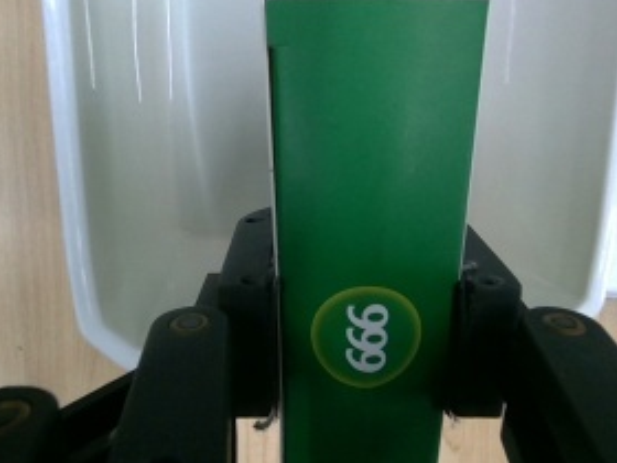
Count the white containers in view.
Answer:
There is one white container.
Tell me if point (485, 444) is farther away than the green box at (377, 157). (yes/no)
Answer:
Yes
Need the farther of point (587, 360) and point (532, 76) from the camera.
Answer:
Point (532, 76)
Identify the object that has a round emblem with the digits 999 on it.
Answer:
It is a green box.
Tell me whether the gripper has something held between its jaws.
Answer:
Yes, it does.
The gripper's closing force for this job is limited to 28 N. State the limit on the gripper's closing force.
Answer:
28 N
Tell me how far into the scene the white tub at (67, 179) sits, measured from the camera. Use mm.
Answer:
133 mm
